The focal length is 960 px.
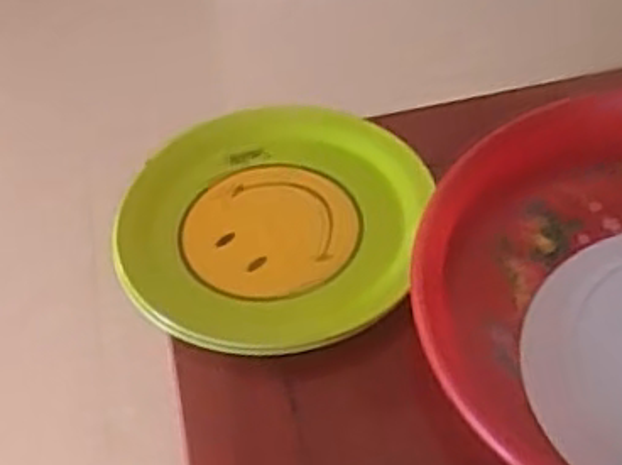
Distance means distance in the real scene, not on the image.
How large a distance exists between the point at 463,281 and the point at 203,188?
18.0 cm

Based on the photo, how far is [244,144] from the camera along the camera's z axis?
639mm

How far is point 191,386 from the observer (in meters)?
0.530

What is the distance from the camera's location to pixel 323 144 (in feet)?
2.083

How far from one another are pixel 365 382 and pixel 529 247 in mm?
133

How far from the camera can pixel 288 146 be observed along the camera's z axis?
2.090 ft

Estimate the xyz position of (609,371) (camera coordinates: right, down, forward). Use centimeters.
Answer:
(15.9, 7.4, 52.0)

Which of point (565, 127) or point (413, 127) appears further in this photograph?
point (413, 127)

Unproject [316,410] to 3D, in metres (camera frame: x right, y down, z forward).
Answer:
(0.003, 0.096, 0.517)

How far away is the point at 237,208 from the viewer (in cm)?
60.7

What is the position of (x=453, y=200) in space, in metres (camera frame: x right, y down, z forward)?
(0.083, -0.019, 0.565)

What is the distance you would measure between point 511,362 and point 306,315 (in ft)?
0.382

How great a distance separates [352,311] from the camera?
546 millimetres

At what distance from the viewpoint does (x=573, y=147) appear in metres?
0.599

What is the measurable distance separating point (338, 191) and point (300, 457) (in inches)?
7.14

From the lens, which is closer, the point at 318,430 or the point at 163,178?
the point at 318,430

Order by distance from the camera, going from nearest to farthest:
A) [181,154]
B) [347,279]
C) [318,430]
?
[318,430]
[347,279]
[181,154]

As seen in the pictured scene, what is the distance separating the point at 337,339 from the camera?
53.6 centimetres

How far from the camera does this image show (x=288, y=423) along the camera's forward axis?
51.3cm

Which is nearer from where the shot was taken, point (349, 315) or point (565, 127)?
point (349, 315)

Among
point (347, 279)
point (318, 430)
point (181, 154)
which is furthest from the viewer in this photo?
point (181, 154)

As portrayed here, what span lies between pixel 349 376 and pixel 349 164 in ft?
0.515

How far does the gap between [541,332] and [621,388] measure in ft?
0.164
